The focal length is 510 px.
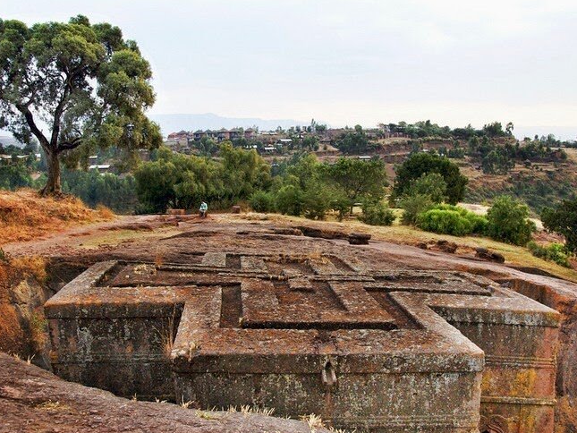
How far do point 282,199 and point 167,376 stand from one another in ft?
65.0

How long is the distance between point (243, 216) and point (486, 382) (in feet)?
46.9

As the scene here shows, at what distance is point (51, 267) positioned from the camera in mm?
9145

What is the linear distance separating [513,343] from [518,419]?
100 centimetres

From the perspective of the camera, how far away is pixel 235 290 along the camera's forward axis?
23.5ft

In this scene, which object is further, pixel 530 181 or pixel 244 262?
pixel 530 181

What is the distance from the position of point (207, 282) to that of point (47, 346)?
2.71 meters

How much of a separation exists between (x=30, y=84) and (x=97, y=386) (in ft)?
55.3

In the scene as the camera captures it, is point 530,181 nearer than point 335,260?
No

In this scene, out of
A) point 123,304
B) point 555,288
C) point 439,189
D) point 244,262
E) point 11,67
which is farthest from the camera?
point 439,189

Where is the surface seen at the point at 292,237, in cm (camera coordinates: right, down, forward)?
(9, 55, 1332)

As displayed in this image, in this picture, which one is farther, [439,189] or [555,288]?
[439,189]

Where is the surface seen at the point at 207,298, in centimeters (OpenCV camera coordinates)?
(-102, 104, 649)

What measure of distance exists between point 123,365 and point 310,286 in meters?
2.74

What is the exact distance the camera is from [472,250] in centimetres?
1623

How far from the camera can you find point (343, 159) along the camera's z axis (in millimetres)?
35965

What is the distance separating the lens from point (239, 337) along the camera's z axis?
5.22m

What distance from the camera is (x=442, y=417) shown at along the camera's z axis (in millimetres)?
5225

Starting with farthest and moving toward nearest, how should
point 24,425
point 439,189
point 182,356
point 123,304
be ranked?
point 439,189 → point 123,304 → point 182,356 → point 24,425

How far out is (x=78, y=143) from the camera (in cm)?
2004

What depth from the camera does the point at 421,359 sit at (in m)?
5.02

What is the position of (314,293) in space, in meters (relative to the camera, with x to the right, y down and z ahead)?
(0.37, 1.09, 7.20)

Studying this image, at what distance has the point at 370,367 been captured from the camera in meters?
4.99
